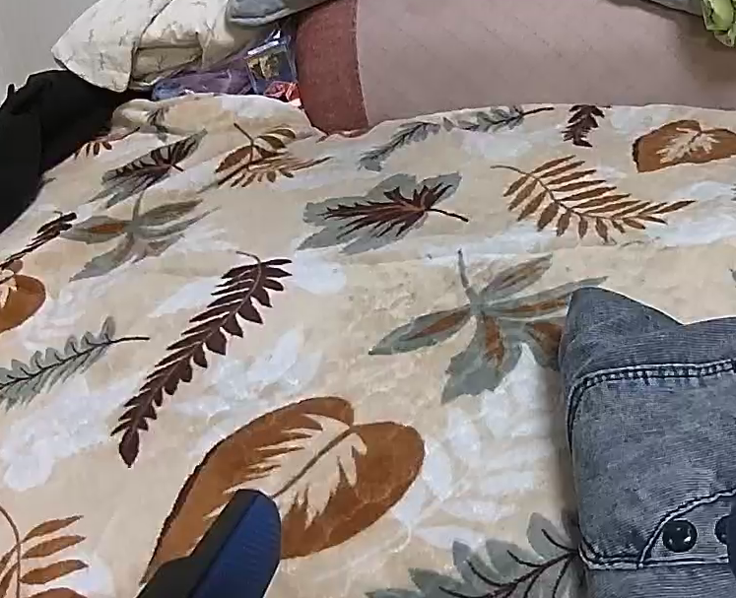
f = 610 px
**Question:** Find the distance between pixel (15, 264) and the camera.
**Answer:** 21.6 inches.

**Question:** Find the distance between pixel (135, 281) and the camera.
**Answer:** 20.7 inches.

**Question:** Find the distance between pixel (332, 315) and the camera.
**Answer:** 17.6 inches.

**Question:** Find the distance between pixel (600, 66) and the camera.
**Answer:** 26.5 inches.

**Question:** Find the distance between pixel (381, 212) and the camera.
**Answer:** 22.0 inches.

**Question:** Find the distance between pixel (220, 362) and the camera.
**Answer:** 16.8 inches.

